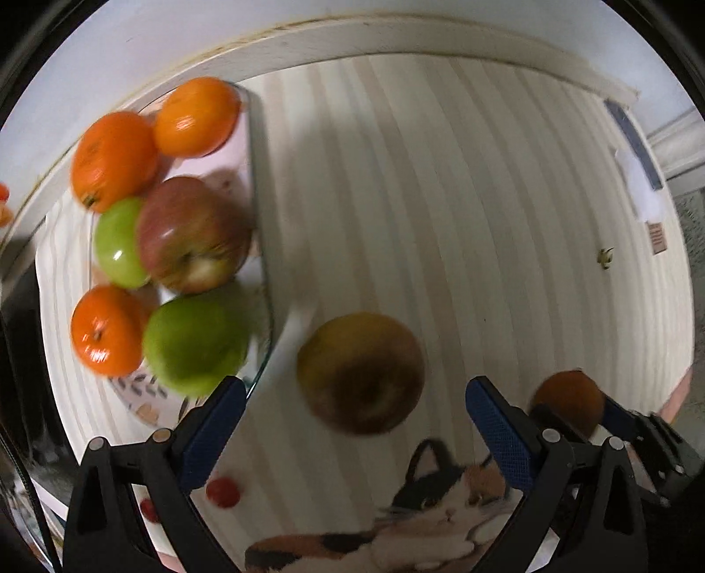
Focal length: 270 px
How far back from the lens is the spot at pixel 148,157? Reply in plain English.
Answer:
Its depth is about 5.0 inches.
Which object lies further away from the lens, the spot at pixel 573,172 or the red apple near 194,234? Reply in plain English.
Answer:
the spot at pixel 573,172
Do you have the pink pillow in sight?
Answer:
No.
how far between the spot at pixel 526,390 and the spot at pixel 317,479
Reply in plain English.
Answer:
Around 7.1 inches.
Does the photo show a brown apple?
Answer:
Yes.
